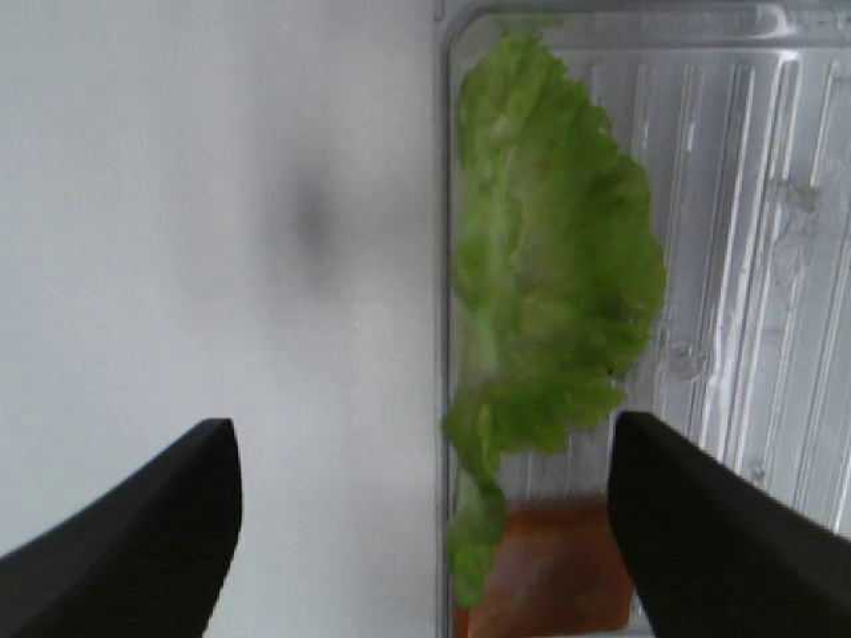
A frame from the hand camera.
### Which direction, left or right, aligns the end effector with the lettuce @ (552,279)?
Right.

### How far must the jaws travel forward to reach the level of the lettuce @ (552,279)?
5.6 cm.

